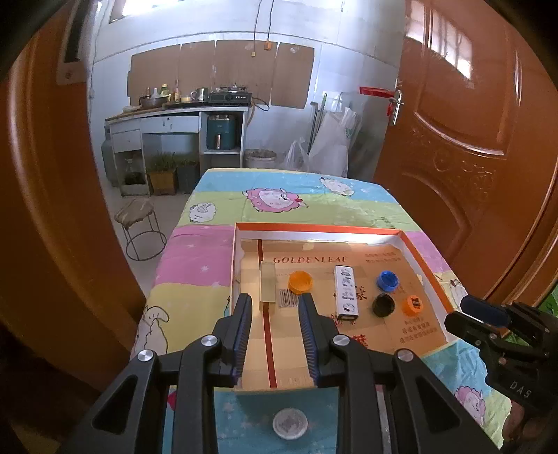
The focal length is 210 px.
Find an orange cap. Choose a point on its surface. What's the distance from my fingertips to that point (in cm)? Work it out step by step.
Where the fingertips would meet: at (276, 299), depth ≈ 13.1 cm
Orange cap: at (301, 283), depth ≈ 25.7 cm
Ahead = object depth − fingertip depth = 25.7 − 13.1 = 12.6 cm
Right of the fingertips ≈ 3.0 cm
Down from the fingertips ≈ 1.3 cm
Straight-line distance = √(ahead² + right² + down²) = √(12.6² + 3.0² + 1.3²) = 13.0 cm
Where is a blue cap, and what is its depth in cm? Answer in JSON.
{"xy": [388, 281], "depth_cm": 27.2}
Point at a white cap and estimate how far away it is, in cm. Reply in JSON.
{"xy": [289, 423], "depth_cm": 14.3}
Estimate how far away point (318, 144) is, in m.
1.422
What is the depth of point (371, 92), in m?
1.161
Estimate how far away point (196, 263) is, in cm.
27.8
